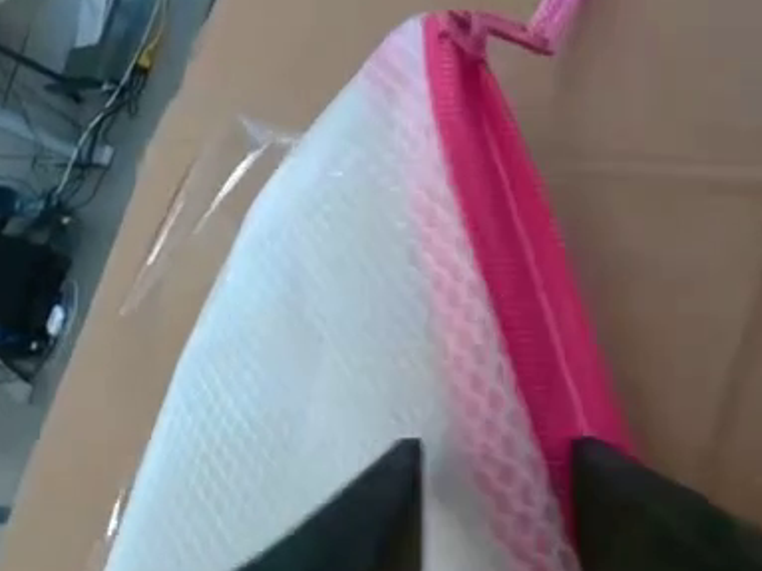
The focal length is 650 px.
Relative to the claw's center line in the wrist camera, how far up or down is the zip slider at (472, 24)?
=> up: 0.077 meters
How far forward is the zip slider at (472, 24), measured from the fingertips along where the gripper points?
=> approximately 0.068 meters
